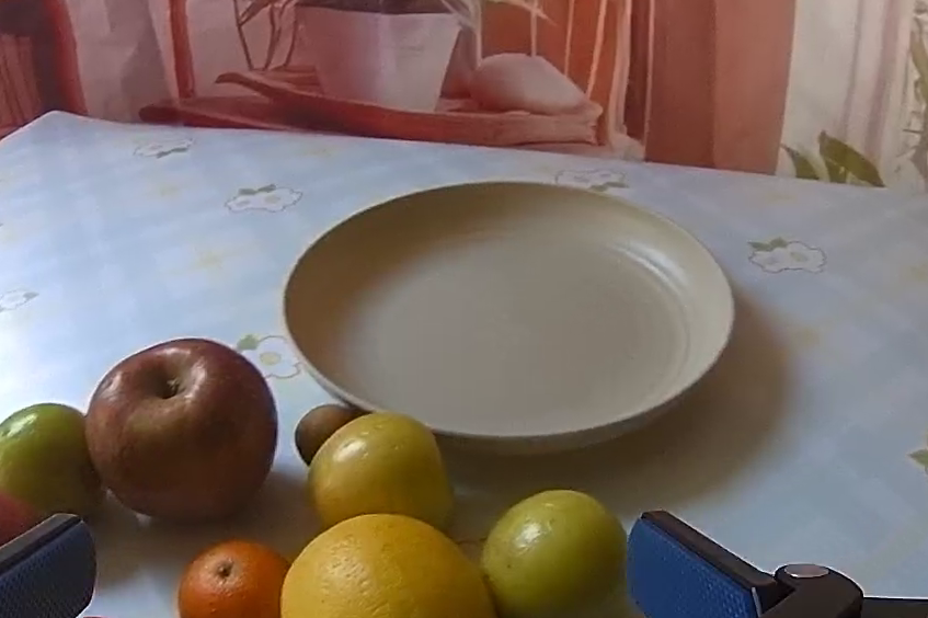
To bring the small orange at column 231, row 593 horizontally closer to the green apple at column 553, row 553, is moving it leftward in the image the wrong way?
yes
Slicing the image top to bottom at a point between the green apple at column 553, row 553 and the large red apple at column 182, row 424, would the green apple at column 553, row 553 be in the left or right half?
right
